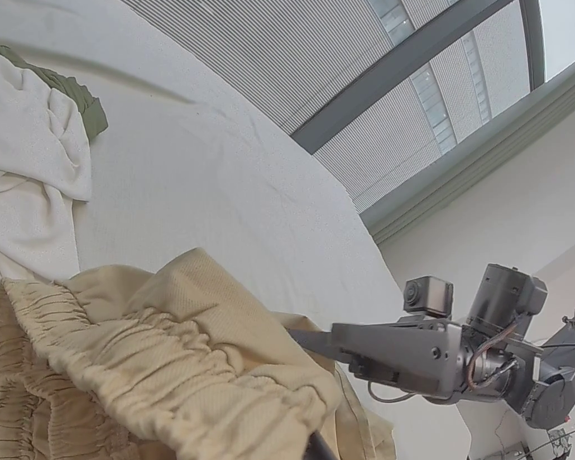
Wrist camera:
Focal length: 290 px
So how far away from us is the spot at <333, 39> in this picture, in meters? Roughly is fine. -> Depth: 1.22 m.
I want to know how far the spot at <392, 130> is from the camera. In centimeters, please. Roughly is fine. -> 157 cm or so.
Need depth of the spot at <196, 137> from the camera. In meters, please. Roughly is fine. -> Depth: 0.50 m.
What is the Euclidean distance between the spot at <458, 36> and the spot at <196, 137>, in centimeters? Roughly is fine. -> Approximately 145 cm.
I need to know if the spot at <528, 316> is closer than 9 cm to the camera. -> No
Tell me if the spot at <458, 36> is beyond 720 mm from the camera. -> Yes
